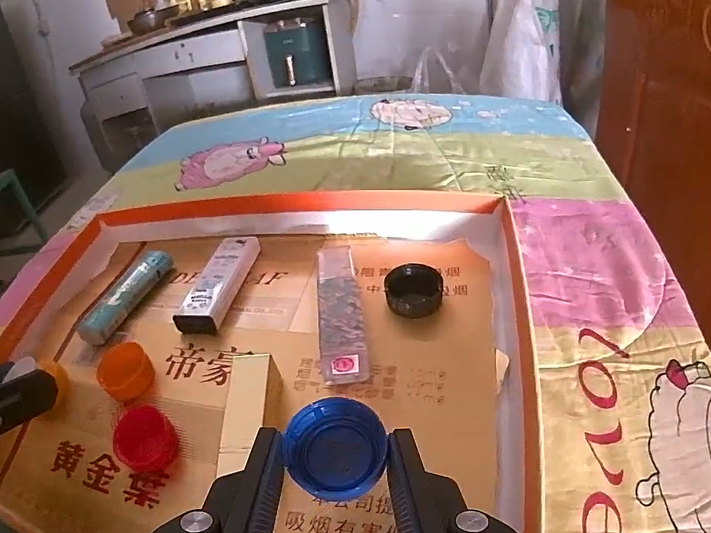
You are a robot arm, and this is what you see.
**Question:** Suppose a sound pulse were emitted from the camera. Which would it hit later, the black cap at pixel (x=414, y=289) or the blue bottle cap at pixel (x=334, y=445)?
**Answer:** the black cap

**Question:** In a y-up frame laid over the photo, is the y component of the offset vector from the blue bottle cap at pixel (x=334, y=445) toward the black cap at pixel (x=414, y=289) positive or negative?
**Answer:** positive

